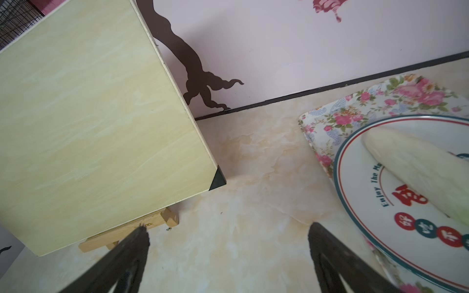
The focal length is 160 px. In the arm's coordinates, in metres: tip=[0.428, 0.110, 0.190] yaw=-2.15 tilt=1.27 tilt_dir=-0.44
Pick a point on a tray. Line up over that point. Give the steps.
Tray: at (330, 119)
Going straight down, the gripper lands at: (286, 279)
Error right in the picture ≈ 0.140 m
Error up in the picture ≈ 0.229 m
Picture right, in the arm's axes = (cos(yaw), sin(yaw)) = (cos(-2.15), sin(-2.15)) = (-0.547, -0.837)
Picture up, in the arm's axes = (-sin(yaw), cos(yaw)) = (0.837, -0.547)
Move = error right × picture right + error up × picture up = 0.140 × (-0.547, -0.837) + 0.229 × (0.837, -0.547) = (0.115, -0.242) m
New position = tip + move = (0.428, 0.110) + (0.115, -0.242) = (0.543, -0.132) m
Length of the move = √(0.115² + (-0.242)²) = 0.268 m
Lined up to begin with (within 0.02 m)? 0.268 ≥ 0.02, so no
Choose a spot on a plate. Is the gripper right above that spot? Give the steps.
Plate: at (406, 126)
Going straight down, the gripper lands at: (286, 279)
Error right in the picture ≈ 0.211 m
Error up in the picture ≈ 0.151 m
Picture right, in the arm's axes = (cos(yaw), sin(yaw)) = (cos(-2.15), sin(-2.15)) = (-0.547, -0.837)
Picture up, in the arm's axes = (-sin(yaw), cos(yaw)) = (0.837, -0.547)
Move = error right × picture right + error up × picture up = 0.211 × (-0.547, -0.837) + 0.151 × (0.837, -0.547) = (0.011, -0.259) m
New position = tip + move = (0.428, 0.110) + (0.011, -0.259) = (0.439, -0.149) m
Length of the move = √(0.011² + (-0.259)²) = 0.259 m
Lined up (within 0.02 m)? 0.259 ≥ 0.02, so no
